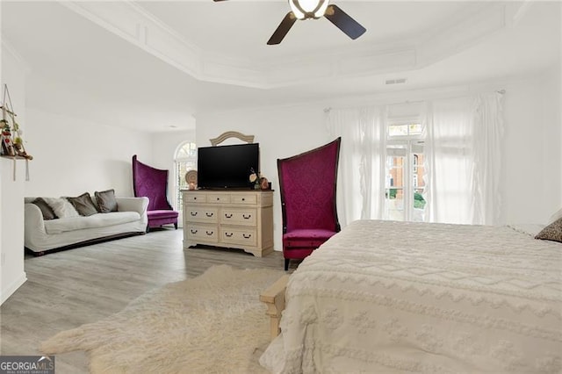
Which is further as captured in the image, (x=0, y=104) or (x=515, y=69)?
(x=515, y=69)

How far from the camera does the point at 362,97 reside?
3.97 meters

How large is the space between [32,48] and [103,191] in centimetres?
369

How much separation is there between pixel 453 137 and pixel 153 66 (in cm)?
369

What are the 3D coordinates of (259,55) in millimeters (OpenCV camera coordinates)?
(-263, -1604, 3379)

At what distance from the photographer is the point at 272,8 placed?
2449 mm

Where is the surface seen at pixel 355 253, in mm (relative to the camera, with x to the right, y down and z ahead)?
(395, 353, 1474)

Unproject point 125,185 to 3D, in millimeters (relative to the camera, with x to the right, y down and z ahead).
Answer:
(-3725, -31, 6609)

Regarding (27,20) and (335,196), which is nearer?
(27,20)

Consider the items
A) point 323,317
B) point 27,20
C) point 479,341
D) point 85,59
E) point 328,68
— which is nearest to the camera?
point 479,341

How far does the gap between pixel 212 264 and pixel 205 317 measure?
5.03 ft

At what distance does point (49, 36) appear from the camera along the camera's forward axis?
239 centimetres

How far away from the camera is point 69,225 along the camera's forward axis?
4.47 m

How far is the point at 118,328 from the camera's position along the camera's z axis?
2.01m

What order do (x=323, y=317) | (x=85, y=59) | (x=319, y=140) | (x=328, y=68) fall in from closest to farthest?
(x=323, y=317)
(x=85, y=59)
(x=328, y=68)
(x=319, y=140)

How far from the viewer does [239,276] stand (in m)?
3.21

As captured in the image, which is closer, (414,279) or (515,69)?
(414,279)

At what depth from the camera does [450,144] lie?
11.7 feet

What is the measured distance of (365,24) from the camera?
2701 mm

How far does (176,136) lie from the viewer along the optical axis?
6.93 m

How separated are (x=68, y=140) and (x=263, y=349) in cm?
583

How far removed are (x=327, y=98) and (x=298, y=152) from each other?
906 millimetres

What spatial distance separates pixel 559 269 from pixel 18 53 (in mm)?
4417
